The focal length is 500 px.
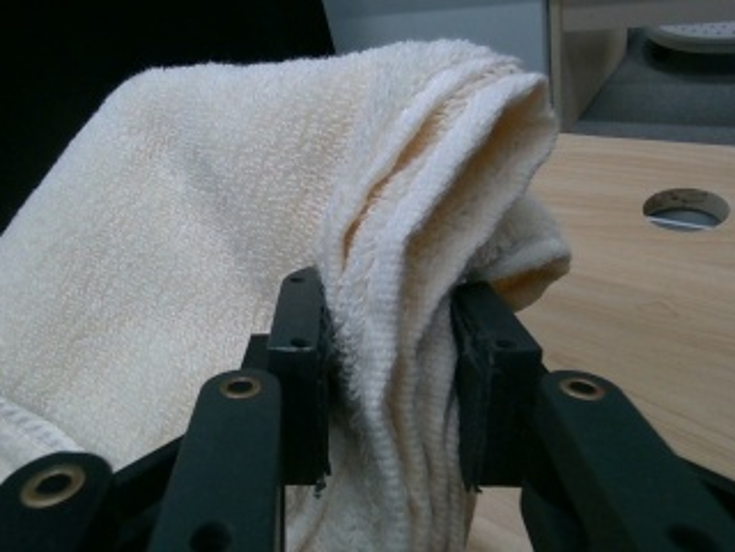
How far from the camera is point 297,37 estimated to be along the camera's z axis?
1.372 meters

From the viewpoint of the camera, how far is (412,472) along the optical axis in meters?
0.080

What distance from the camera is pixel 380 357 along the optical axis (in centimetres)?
7.7

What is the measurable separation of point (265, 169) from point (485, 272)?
46 mm

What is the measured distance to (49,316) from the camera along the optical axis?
10.7 cm

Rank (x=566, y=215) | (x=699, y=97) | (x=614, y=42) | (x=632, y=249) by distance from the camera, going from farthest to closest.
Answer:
(x=614, y=42), (x=699, y=97), (x=566, y=215), (x=632, y=249)

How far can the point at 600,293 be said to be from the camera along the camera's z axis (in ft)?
1.056

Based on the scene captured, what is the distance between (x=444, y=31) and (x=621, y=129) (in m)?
0.578

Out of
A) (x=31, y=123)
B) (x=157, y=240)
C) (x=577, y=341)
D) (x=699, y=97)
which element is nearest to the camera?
(x=157, y=240)

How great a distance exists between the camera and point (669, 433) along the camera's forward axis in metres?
0.248

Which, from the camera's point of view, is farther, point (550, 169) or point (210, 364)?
point (550, 169)

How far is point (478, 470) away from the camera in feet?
0.259

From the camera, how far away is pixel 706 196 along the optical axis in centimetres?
36.1

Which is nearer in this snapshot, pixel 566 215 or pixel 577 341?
pixel 577 341

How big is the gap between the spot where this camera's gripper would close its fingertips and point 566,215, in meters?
0.314

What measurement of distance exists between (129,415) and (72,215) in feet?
0.172

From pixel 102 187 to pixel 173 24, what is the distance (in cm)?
117.4

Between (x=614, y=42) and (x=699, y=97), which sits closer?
(x=699, y=97)

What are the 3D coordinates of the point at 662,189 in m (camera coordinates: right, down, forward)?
(0.216, -0.063, 0.378)

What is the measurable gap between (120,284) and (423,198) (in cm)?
6.9

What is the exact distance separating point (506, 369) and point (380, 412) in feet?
0.067

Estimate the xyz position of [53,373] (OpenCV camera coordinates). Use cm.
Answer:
(-6.6, 2.1, 10.1)

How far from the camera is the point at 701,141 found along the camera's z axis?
1338 mm

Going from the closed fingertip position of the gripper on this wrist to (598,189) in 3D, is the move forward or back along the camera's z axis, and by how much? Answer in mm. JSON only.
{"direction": "forward", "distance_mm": 285}

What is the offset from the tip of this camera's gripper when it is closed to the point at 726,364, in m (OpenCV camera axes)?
(0.183, 0.039, 0.154)

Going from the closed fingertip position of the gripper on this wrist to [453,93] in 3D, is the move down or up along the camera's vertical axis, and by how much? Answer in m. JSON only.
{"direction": "up", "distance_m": 0.034}

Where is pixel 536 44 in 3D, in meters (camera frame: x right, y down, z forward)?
(0.448, -0.615, 1.353)
